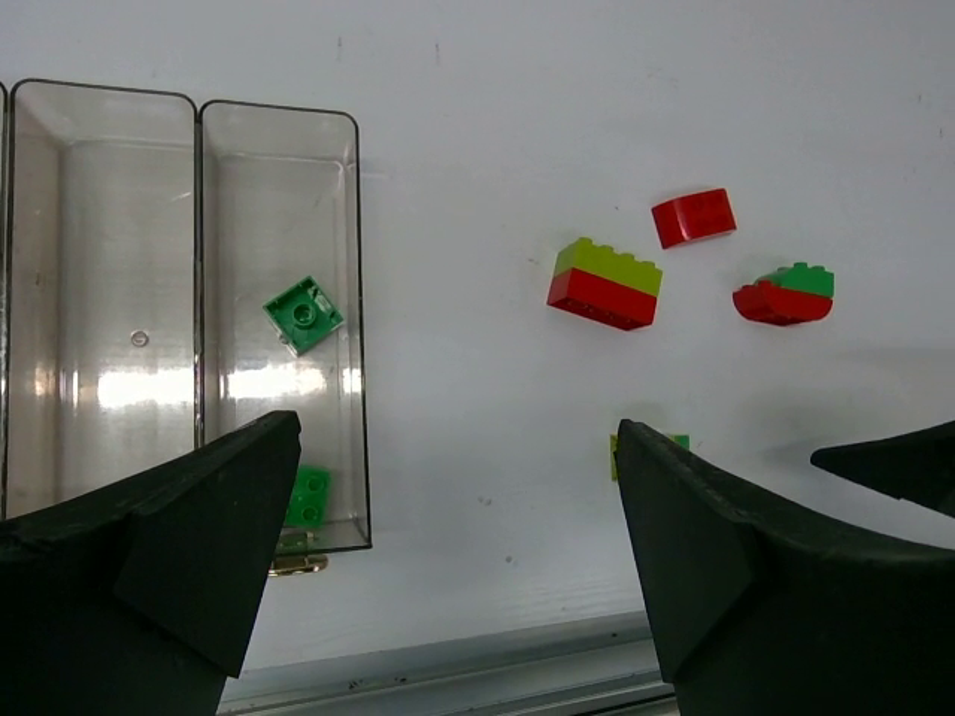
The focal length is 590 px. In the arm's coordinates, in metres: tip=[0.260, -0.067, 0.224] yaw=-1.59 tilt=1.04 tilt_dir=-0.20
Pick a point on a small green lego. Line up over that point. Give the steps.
Small green lego: at (303, 313)
Going straight down, the gripper lands at: (364, 435)
Gap right in the image: about -0.038 m
Gap up in the image: about 0.069 m
Image right, in the arm's axes = (cos(yaw), sin(yaw)) = (cos(-1.59), sin(-1.59)) = (-0.019, -1.000)
Image up, in the arm's axes = (-sin(yaw), cos(yaw)) = (1.000, -0.019)
Move = gap right * image right + gap up * image up = -0.038 * (-0.019, -1.000) + 0.069 * (1.000, -0.019) = (0.070, 0.037) m
Target = tip + move = (0.260, -0.067) + (0.070, 0.037) = (0.330, -0.030) m
Distance to move = sqrt(0.070^2 + 0.037^2) = 0.079 m
Lined up before the move (within 0.02 m)? 0.079 >= 0.02, so no
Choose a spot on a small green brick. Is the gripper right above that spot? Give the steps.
Small green brick: at (588, 257)
Going straight down, the gripper lands at: (364, 435)
Gap right in the image: about 0.132 m
Gap up in the image: about 0.113 m
Image right, in the arm's axes = (cos(yaw), sin(yaw)) = (cos(-1.59), sin(-1.59)) = (-0.019, -1.000)
Image up, in the arm's axes = (-sin(yaw), cos(yaw)) = (1.000, -0.019)
Move = gap right * image right + gap up * image up = 0.132 * (-0.019, -1.000) + 0.113 * (1.000, -0.019) = (0.110, -0.134) m
Target = tip + move = (0.260, -0.067) + (0.110, -0.134) = (0.370, -0.201) m
Distance to move = sqrt(0.110^2 + (-0.134)^2) = 0.173 m
Lined up (within 0.02 m)? 0.173 >= 0.02, so no
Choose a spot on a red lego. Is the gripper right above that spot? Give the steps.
Red lego: at (702, 215)
Going straight down, the gripper lands at: (364, 435)
Gap right in the image: about 0.228 m
Gap up in the image: about 0.156 m
Image right, in the arm's axes = (cos(yaw), sin(yaw)) = (cos(-1.59), sin(-1.59)) = (-0.019, -1.000)
Image up, in the arm's axes = (-sin(yaw), cos(yaw)) = (1.000, -0.019)
Move = gap right * image right + gap up * image up = 0.228 * (-0.019, -1.000) + 0.156 * (1.000, -0.019) = (0.152, -0.231) m
Target = tip + move = (0.260, -0.067) + (0.152, -0.231) = (0.412, -0.298) m
Distance to move = sqrt(0.152^2 + (-0.231)^2) = 0.277 m
Lined up (within 0.02 m)? 0.277 >= 0.02, so no
